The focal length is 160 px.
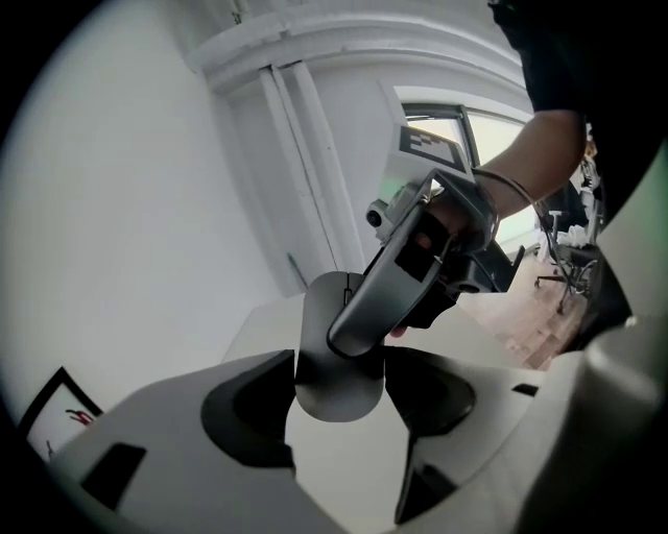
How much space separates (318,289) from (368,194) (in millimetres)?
1034

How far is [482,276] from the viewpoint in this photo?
0.320 ft

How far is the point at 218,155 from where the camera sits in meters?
0.52

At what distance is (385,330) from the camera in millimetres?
98

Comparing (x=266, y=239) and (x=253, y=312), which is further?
(x=266, y=239)

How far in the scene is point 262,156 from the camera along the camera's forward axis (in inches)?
32.57

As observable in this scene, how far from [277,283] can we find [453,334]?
81.0 cm

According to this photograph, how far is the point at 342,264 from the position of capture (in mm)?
958

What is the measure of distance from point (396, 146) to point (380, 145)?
1084mm

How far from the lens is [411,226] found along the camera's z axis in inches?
3.80

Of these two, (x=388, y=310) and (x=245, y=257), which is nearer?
(x=388, y=310)

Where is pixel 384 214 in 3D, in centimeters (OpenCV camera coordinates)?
(4.3, -4.9, 13.2)

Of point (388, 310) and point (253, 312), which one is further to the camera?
point (253, 312)

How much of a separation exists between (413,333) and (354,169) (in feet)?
3.29

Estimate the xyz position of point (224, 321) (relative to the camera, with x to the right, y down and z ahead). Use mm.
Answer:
(-330, 157, 396)

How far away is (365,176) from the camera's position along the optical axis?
93.9cm

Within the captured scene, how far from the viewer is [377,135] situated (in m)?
0.84

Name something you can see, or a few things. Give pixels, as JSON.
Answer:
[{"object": "mouse", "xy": [325, 394]}]
